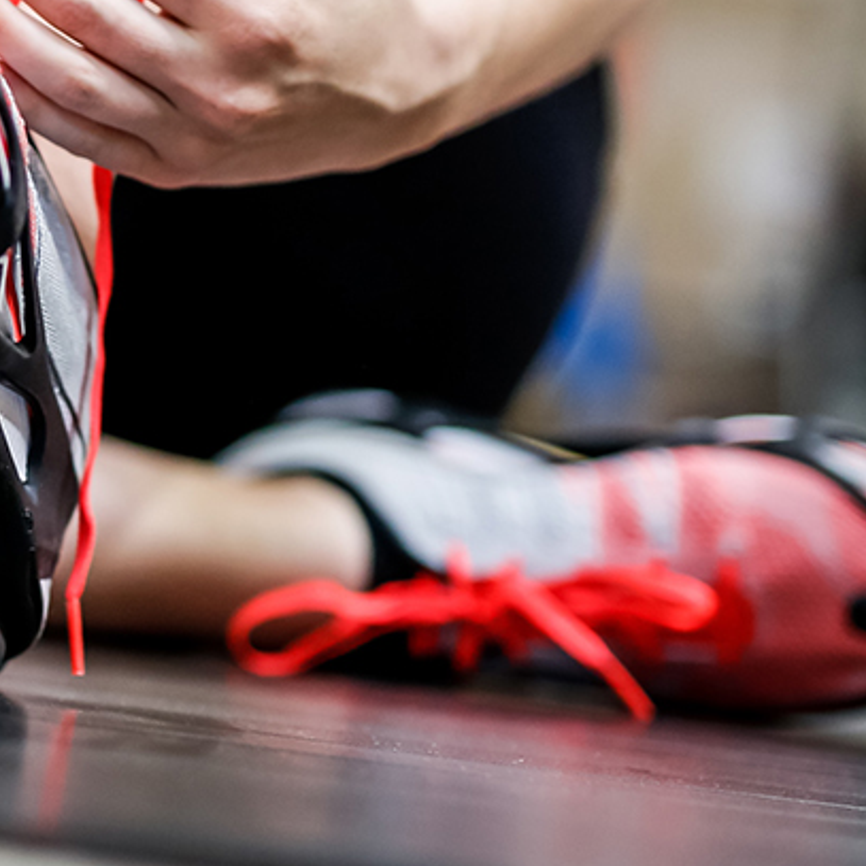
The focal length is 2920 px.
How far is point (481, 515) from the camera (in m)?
1.089
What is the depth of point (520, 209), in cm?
113.5
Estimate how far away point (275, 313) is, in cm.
113.5
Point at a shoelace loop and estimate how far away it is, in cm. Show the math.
Position in the image: (486, 620)
Endpoints: (226, 628), (722, 607)
Size in the image = √((722 - 226)² + (628 - 607)²) = 496 px
Real size ≈ 18.0 cm
Distance from the camera = focal length × real size / size in the image = 2920 × 18.0 / 496 = 106.0 cm
